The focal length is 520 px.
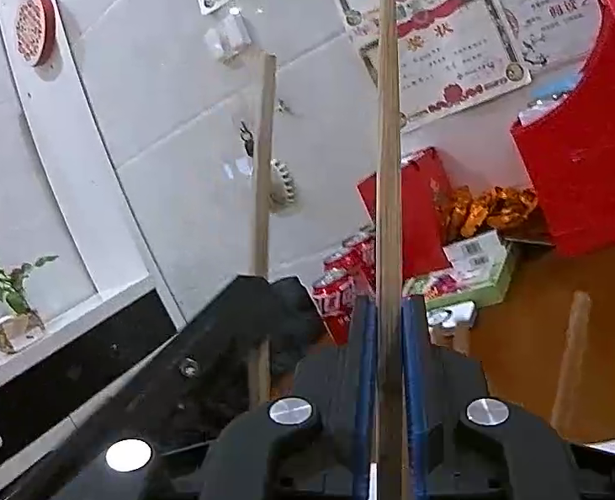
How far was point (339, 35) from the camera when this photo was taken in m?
0.927

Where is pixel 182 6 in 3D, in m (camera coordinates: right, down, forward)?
(-0.306, -0.548, 1.087)

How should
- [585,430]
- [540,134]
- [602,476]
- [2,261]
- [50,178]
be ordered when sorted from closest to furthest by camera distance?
[602,476], [585,430], [540,134], [2,261], [50,178]

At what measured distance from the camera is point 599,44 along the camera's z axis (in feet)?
1.738

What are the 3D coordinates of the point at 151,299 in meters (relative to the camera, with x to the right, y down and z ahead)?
(-0.448, 0.147, 1.436)

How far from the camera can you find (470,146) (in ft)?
2.889

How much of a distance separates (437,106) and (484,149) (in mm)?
114

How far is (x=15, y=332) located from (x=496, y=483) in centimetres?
130.6

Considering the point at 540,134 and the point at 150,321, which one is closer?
the point at 540,134

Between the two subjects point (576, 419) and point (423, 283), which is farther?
point (423, 283)

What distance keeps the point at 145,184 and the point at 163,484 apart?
137.4 cm

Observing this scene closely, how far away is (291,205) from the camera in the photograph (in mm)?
1135

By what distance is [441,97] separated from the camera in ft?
2.870

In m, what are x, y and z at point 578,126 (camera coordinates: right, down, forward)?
(0.349, -0.155, 0.595)

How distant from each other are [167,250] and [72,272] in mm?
422

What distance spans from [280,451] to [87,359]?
1.320m

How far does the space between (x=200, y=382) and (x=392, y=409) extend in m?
0.050

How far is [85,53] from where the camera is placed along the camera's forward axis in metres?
1.320

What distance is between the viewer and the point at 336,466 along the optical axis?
7.4 centimetres

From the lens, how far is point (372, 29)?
35.00 inches

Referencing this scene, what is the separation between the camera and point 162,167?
1.305m

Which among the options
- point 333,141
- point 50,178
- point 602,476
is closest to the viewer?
point 602,476

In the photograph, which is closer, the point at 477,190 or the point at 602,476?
the point at 602,476
